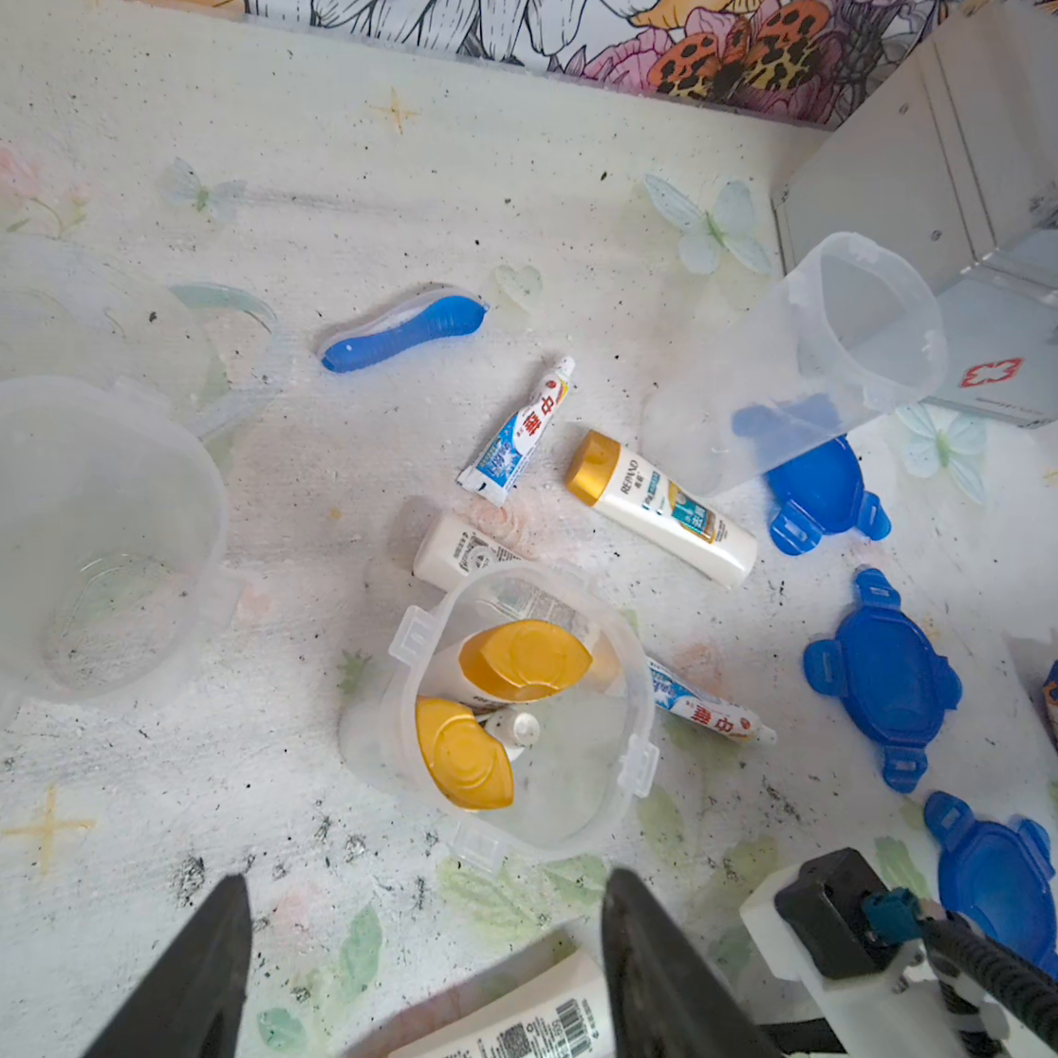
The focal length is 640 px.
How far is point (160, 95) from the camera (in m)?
0.365
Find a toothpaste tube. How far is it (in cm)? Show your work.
Pixel: (501, 460)
Endpoints: (478, 493), (552, 368)
Apparent span = sqrt((552 - 478)^2 + (493 - 368)^2) = 145 px
Real span: about 8.6 cm
Depth = focal length * real span / apparent span = 640 * 8.6 / 145 = 38.0 cm
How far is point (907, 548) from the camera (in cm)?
44.8
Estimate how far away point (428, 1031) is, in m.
0.275
